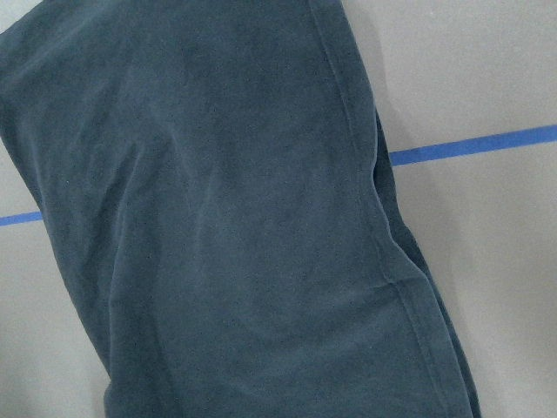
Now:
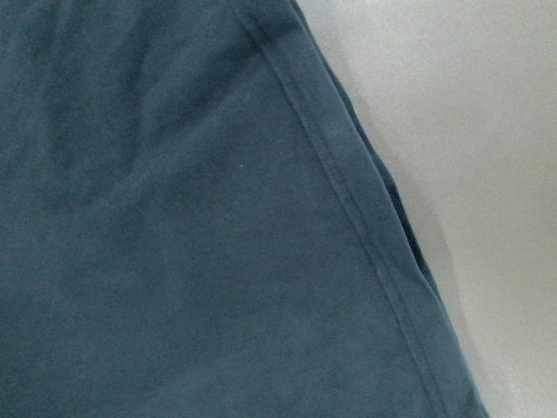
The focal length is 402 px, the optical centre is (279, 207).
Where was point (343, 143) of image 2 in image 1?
[443, 354]
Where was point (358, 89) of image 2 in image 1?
[461, 316]
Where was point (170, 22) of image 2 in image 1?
[334, 247]
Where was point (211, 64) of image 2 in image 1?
[359, 282]
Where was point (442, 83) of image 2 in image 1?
[526, 329]
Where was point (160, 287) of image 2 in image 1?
[307, 403]
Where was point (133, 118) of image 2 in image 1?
[303, 300]
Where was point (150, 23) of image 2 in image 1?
[322, 245]
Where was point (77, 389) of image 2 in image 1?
out of view
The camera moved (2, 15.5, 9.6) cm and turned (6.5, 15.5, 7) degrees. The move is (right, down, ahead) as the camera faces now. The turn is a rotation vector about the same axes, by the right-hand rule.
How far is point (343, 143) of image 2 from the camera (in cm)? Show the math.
In image 1: (443, 354)
Lens distortion: small
Corrected for the turn = (443, 354) rotated by (-6.5, -15.5, -7) degrees = (349, 380)
Disparity in y = 380 - 143 = 237 px
Pixels from centre = 380 - 207 = 173 px
Depth = (focal length · move down - pixels from centre · move ahead) / disparity = (402 · 15.5 - 173 · 9.6) / 237 = (6231 - 1660.8) / 237 = 4570.2 / 237 = 19.3 cm
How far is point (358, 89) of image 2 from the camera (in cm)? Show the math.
In image 1: (461, 316)
Lens distortion: small
Corrected for the turn = (461, 316) rotated by (-6.5, -15.5, -7) degrees = (359, 340)
Disparity in y = 340 - 89 = 251 px
Pixels from centre = 340 - 207 = 133 px
Depth = (focal length · move down - pixels from centre · move ahead) / disparity = (402 · 15.5 - 133 · 9.6) / 251 = (6231 - 1276.8) / 251 = 4954.2 / 251 = 19.7 cm
